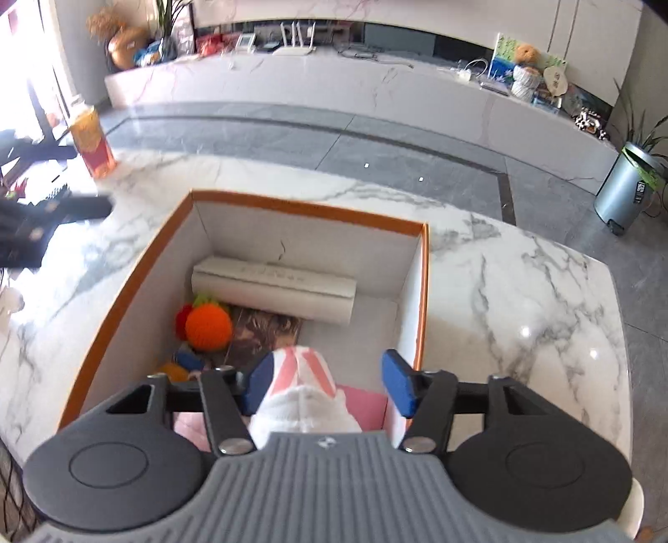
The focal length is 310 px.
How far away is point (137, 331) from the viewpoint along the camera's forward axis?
222mm

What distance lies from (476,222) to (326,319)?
0.286m

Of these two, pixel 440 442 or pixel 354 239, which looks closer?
pixel 440 442

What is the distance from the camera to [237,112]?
4.928 feet

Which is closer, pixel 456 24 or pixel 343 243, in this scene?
pixel 343 243

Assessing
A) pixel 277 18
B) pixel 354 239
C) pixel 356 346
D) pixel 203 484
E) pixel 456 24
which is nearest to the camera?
pixel 203 484

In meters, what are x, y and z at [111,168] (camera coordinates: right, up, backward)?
(-0.443, 0.224, -0.490)

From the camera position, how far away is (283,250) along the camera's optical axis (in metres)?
0.309

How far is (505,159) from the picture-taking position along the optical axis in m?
1.297

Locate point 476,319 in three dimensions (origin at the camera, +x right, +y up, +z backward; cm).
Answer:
(16.8, -4.7, -32.9)

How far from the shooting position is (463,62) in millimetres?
1259

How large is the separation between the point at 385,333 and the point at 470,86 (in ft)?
4.536

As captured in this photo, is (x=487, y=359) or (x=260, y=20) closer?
(x=487, y=359)

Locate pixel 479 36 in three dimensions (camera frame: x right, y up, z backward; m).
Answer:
(0.753, 1.221, -1.082)

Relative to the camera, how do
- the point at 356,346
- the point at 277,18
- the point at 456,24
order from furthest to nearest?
1. the point at 277,18
2. the point at 456,24
3. the point at 356,346

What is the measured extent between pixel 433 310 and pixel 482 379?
0.313ft

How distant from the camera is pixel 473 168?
1218 millimetres

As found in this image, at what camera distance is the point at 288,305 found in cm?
28.3

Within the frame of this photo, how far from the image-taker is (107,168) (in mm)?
483

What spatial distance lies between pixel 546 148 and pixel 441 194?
2.476 ft

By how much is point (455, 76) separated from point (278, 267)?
1.464 metres

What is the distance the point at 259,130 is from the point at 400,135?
0.675 metres

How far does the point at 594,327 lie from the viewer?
31.8 cm
